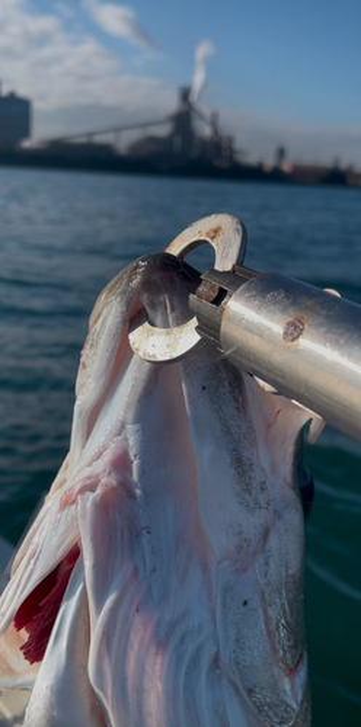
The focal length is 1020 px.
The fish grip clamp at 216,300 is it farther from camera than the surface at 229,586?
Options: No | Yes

No

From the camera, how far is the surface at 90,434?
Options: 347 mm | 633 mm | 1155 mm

347 mm

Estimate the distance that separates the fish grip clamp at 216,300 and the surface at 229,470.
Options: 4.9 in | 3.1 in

3.1 in

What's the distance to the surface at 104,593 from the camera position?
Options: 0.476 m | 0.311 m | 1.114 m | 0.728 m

0.311 m

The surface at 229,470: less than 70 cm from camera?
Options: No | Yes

Yes

